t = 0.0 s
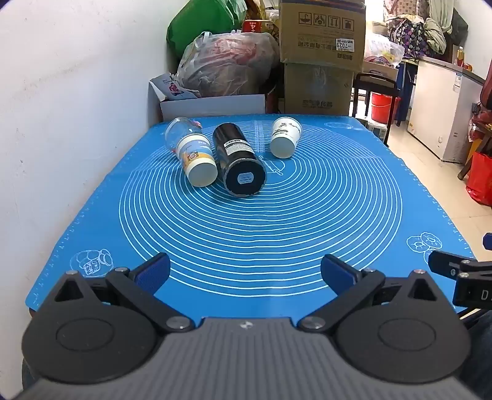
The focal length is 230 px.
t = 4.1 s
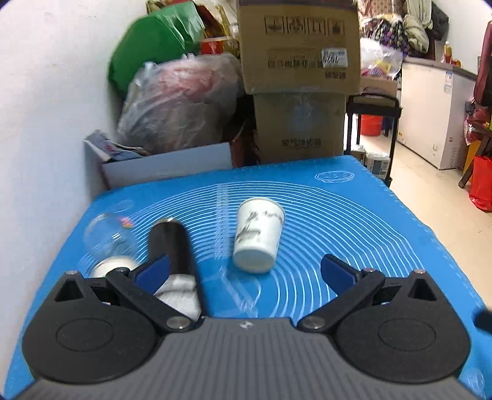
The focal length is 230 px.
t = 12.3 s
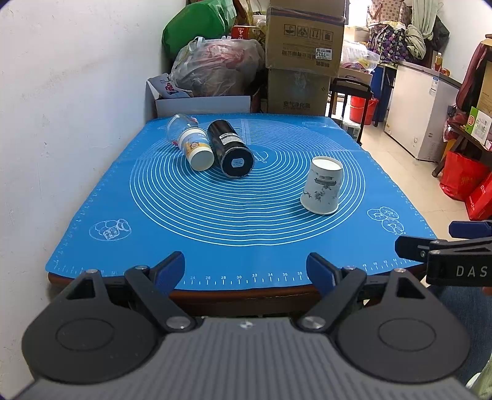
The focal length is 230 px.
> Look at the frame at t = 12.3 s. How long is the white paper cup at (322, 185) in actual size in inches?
3.9 in
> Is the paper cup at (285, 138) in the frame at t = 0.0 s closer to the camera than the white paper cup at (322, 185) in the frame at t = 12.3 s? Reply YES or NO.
NO
